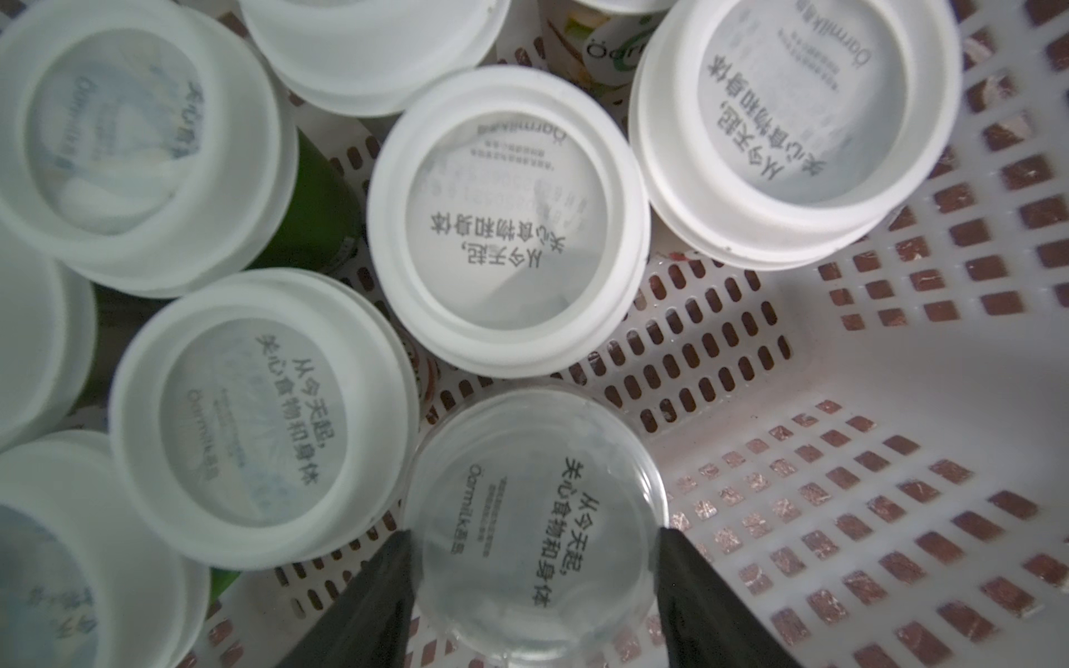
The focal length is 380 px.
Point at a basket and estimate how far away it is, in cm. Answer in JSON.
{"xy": [848, 397], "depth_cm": 14.3}
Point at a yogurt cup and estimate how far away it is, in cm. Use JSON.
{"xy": [792, 117], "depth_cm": 9.6}
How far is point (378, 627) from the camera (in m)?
0.07
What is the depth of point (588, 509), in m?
0.10
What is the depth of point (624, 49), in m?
0.12
